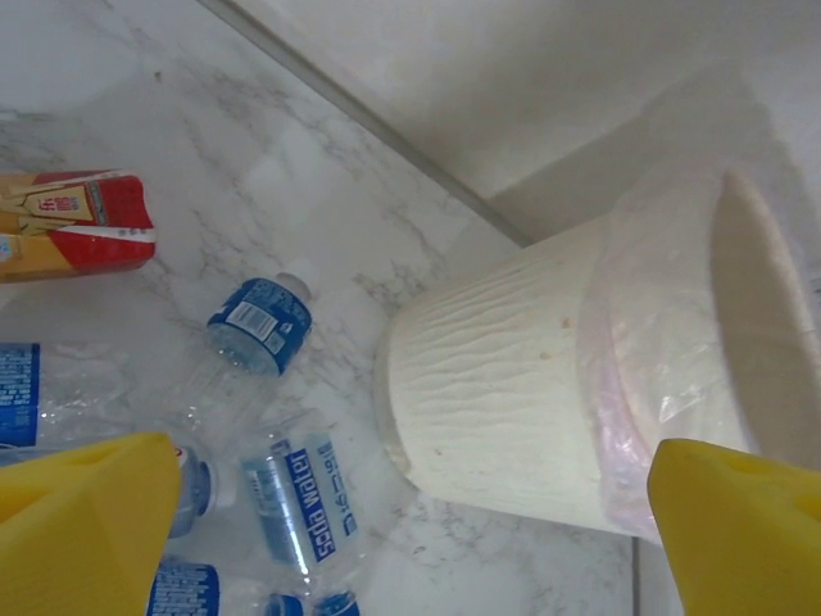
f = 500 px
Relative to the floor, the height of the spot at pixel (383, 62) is 2.0 inches.
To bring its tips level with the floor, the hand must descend 11.8 inches.
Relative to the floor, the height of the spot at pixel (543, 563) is 0.0 inches.
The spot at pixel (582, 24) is 8.6 inches above the floor.
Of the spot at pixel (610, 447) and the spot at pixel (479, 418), the spot at pixel (479, 418) is lower.
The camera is 14.7 inches above the floor.
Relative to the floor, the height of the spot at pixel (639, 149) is 7.5 inches.
